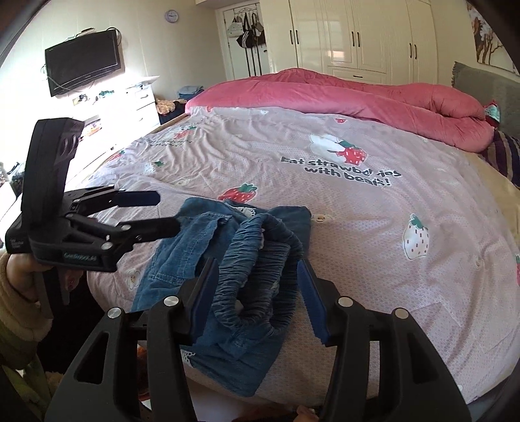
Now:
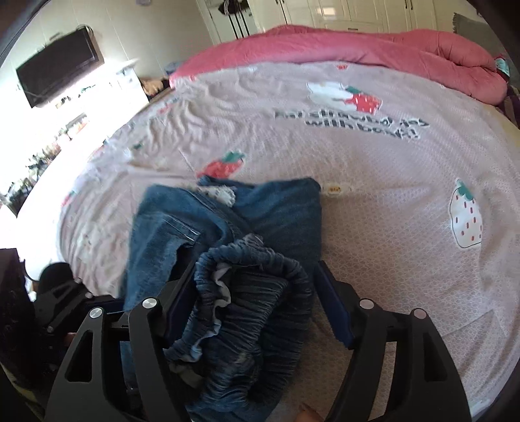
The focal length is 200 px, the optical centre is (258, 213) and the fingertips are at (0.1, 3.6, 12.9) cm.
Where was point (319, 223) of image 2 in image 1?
[308, 237]
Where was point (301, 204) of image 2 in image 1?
[299, 221]
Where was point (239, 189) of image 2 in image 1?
[257, 209]
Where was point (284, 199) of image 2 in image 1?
[288, 217]
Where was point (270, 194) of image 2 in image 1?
[279, 213]
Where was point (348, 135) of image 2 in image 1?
[335, 181]
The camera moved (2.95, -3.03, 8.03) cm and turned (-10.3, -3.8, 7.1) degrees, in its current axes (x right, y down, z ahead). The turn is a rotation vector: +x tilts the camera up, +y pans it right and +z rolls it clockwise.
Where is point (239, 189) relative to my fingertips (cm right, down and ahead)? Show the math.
Match in image 1: (257, 209)
Lens distortion: small
Without the rotation = (257, 209) rotated by (10.3, 3.8, -7.1) degrees = (268, 172)
Shift in x = 268 − 239 = 29 px
Pixels from centre = 268 − 258 = 10 px
Depth = (focal length × move right − pixels from centre × move ahead) ÷ shift = (200 × 2.95 − 10 × 8.03) ÷ 29 = (590 − 80.3) ÷ 29 = 509.7 ÷ 29 = 17.6 cm
Right of the camera = (x − centre x) × depth ÷ focal length = (239 − 258) × 17.6 ÷ 200 = -1.7 cm
Down from the camera = (y − centre y) × depth ÷ focal length = (189 − 213) × 17.6 ÷ 200 = -2.1 cm
Offset = (right, down, depth) − fingertips = (-1.7, -2.1, 17.6) − (0.1, 3.6, 12.9) = (-1.8, -5.7, 4.7) cm
Is that point where the fingertips would close? no
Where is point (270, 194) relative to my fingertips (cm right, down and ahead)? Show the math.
Match in image 1: (279, 213)
Lens distortion: small
Without the rotation = (279, 213) rotated by (10.3, 3.8, -7.1) degrees = (291, 173)
Shift in x = 291 − 270 = 21 px
Pixels from centre = 291 − 258 = 33 px
Depth = (focal length × move right − pixels from centre × move ahead) ÷ shift = (200 × 2.95 − 33 × 8.03) ÷ 21 = (590 − 264.99) ÷ 21 = 325.01 ÷ 21 = 15.5 cm
Right of the camera = (x − centre x) × depth ÷ focal length = (270 − 258) × 15.5 ÷ 200 = 0.9 cm
Down from the camera = (y − centre y) × depth ÷ focal length = (194 − 213) × 15.5 ÷ 200 = -1.5 cm
Offset = (right, down, depth) − fingertips = (0.9, -1.5, 15.5) − (0.1, 3.6, 12.9) = (0.8, -5.1, 2.6) cm
Is that point where the fingertips would close? no
